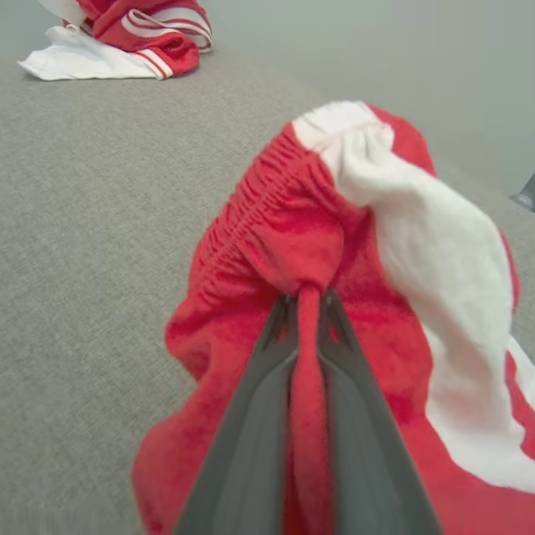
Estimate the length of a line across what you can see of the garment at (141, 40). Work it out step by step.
Physical size ≈ 17.0 cm
Edge pixels: (50, 40), (212, 40)
Size in the image = 212 − 50 = 162 px
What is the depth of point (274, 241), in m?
0.093
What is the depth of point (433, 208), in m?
0.086
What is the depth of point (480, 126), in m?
0.548
